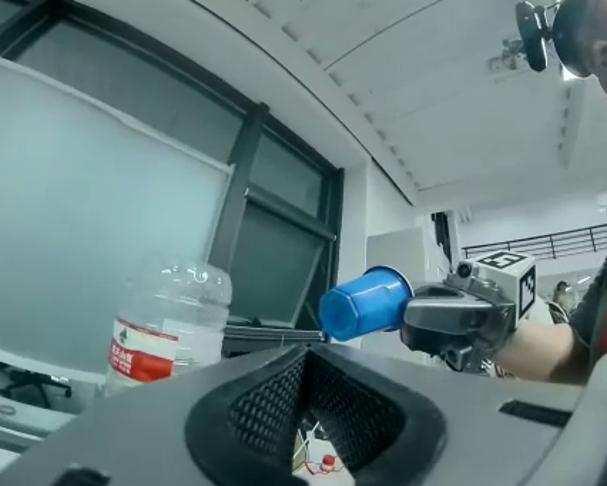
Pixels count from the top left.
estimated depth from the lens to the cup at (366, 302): 0.6 feet.
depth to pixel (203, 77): 3.8 feet.
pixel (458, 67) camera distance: 3.6 feet.
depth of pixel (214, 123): 4.3 feet.
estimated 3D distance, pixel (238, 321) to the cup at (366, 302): 4.3 feet.
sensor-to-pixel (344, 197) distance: 6.2 feet.
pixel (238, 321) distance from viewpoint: 4.3 feet.
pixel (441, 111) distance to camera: 5.0 feet.
